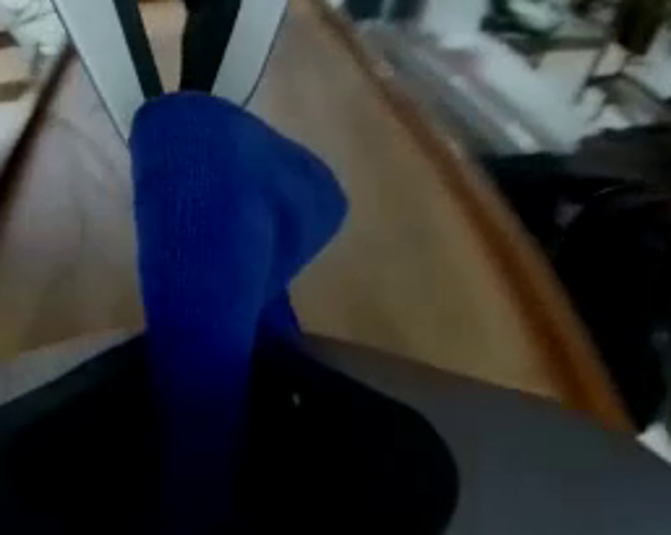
<question>depth from camera for the surface at (223,361)</question>
<answer>Roughly 0.092 m.</answer>
<question>Find the depth of the blue cloth at (210,251).</question>
<answer>Looks like 0.094 m.</answer>
<question>Quick one: the surface at (56,191) or the surface at (455,35), which is farther out from the camera?</question>
<answer>That's the surface at (455,35).</answer>
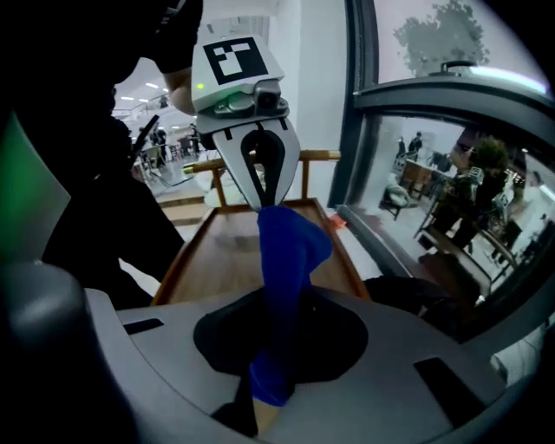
<question>depth from camera for the blue cloth at (284,259)</question>
<answer>Roughly 0.096 m.</answer>
<question>Find the depth of the surface at (400,252).</question>
<answer>Looks like 0.486 m.</answer>
<question>Quick one: the surface at (191,214) or the surface at (238,133), which is farther out from the camera?</question>
<answer>That's the surface at (191,214).</answer>
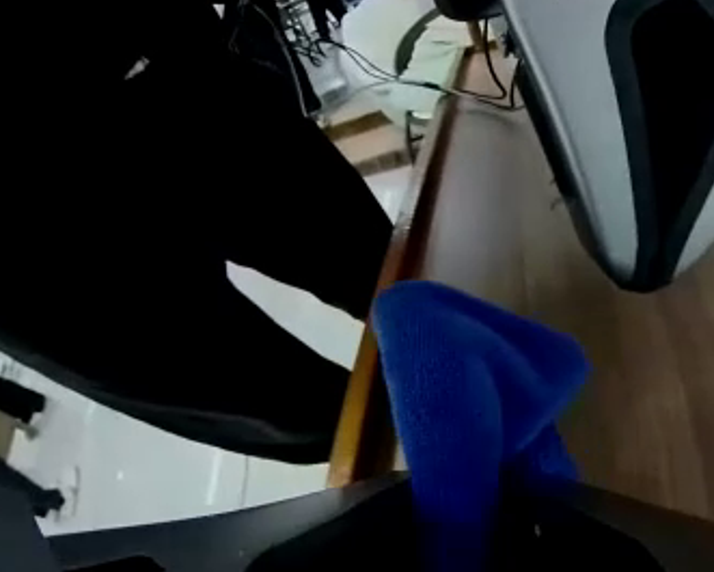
<question>depth from camera for the blue cloth at (460,411)</question>
<answer>Roughly 0.086 m.</answer>
<question>Find the depth of the surface at (348,430).</question>
<answer>Looks like 0.130 m.</answer>
<question>Quick one: the surface at (486,98) or the surface at (385,37), which is farther out from the camera?</question>
<answer>That's the surface at (385,37).</answer>
